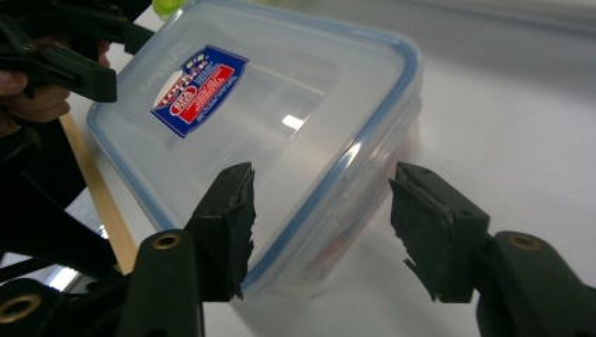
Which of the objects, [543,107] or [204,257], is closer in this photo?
[204,257]

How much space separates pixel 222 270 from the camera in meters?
0.074

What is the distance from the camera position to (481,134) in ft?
0.527

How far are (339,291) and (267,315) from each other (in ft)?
0.140

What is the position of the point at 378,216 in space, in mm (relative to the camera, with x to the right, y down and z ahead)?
(44, 26, 164)

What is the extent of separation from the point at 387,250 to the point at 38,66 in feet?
0.754

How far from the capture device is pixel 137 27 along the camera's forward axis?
9.40 inches

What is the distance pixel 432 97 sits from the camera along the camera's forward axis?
182 millimetres

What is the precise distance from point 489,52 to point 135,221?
0.901ft

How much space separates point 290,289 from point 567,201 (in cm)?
13.7

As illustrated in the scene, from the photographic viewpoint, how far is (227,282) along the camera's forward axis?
0.075 metres

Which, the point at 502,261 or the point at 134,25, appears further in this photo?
the point at 134,25

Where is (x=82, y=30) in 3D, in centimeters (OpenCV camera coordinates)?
(-16.6, -10.6, 23.3)

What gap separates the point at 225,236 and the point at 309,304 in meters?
0.106

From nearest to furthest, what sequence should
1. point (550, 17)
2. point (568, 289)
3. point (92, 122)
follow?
point (568, 289) → point (550, 17) → point (92, 122)

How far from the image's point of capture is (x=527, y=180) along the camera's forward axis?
142mm

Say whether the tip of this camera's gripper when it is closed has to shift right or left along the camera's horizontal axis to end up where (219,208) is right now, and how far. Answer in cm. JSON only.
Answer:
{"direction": "left", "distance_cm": 2.8}

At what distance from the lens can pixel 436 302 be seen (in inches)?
5.37

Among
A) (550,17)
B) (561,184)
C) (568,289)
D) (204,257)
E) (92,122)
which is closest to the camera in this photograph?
(568,289)

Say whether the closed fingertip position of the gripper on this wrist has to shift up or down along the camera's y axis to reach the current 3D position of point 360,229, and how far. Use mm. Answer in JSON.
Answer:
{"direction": "down", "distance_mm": 27}

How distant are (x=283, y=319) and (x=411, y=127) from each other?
0.424 feet

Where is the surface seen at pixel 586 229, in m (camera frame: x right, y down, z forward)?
(0.120, 0.026, 0.126)

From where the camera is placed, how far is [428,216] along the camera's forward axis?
0.258 ft

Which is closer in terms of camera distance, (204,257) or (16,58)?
(204,257)

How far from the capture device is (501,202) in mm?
143

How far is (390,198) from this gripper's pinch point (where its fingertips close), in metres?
0.068

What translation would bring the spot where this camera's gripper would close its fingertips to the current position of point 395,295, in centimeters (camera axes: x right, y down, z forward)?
(3.8, 5.4, 3.2)
